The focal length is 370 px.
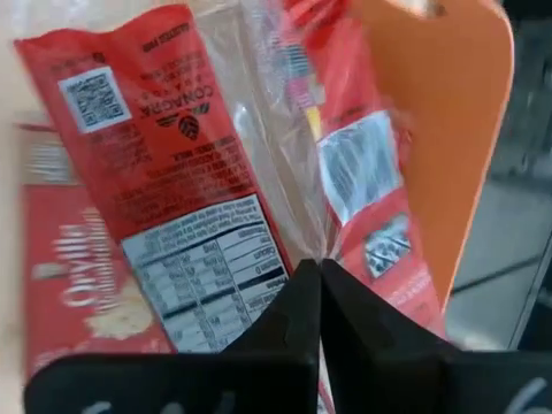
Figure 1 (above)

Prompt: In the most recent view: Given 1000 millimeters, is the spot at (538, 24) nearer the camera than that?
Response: no

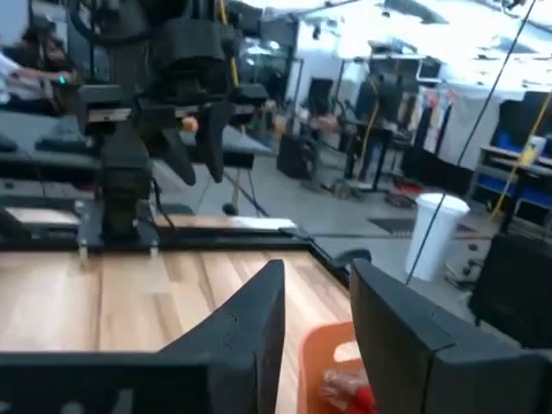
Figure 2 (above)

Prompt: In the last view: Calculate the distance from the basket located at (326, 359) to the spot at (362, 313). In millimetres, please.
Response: 254 millimeters

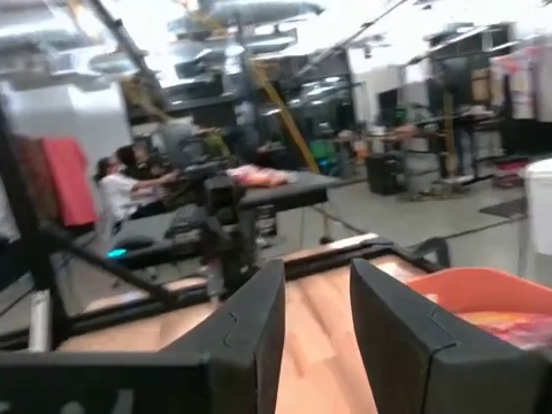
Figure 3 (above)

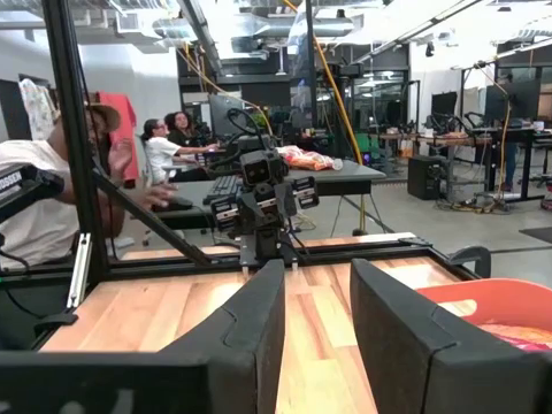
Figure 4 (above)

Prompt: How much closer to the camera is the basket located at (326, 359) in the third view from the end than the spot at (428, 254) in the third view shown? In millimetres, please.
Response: 453 millimeters

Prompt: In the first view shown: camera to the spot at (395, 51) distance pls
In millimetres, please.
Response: 277 millimeters

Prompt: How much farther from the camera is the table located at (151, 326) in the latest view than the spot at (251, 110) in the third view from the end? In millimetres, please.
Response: 205 millimeters

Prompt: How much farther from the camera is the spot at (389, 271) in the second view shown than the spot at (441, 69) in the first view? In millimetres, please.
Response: 2464 millimeters

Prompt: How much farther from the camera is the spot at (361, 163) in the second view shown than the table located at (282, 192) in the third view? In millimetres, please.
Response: 3542 millimeters

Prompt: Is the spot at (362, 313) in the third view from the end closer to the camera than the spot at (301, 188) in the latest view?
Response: yes

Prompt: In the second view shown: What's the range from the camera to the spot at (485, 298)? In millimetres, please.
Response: 2238 millimeters

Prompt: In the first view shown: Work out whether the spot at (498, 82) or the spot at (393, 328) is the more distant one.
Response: the spot at (498, 82)

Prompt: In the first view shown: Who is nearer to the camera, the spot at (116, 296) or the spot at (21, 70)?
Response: the spot at (21, 70)

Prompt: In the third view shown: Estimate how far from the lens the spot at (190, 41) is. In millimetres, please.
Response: 5229 millimeters

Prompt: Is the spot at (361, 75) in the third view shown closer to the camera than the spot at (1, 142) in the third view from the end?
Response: no

